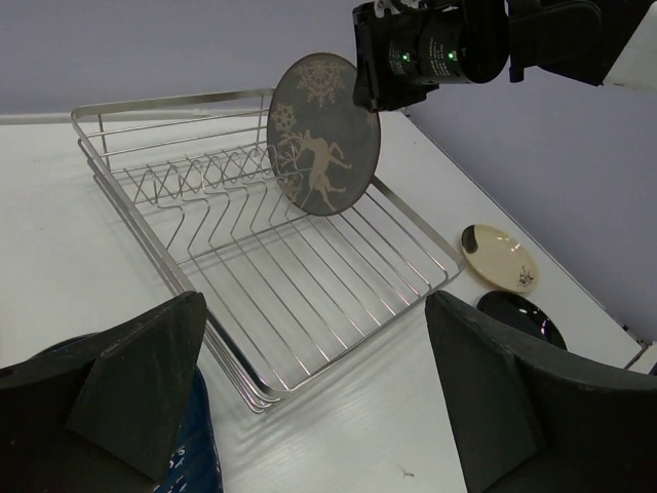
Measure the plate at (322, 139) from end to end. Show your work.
Real size ≈ 21.3 cm
Endpoints: (323, 53), (323, 215)
Apparent size = 215 − 53 = 162 px
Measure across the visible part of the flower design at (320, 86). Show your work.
Real size ≈ 5.9 cm
Endpoints: (319, 59), (322, 105)
Apparent size = √((322 − 319)² + (105 − 59)²) = 46 px
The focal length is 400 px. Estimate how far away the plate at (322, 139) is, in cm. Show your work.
Distance from the camera = focal length × real size ÷ apparent size = 400 × 21.3 ÷ 162 = 52.6 cm
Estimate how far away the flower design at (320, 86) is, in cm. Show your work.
Distance from the camera = focal length × real size ÷ apparent size = 400 × 5.9 ÷ 46 = 51.3 cm
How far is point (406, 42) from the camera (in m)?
0.343
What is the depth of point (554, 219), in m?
0.816
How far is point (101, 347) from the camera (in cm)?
9.0
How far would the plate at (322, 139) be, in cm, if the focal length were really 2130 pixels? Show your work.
Distance from the camera = focal length × real size ÷ apparent size = 2130 × 21.3 ÷ 162 = 280.1 cm
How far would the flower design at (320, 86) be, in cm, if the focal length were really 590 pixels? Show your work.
Distance from the camera = focal length × real size ÷ apparent size = 590 × 5.9 ÷ 46 = 75.7 cm
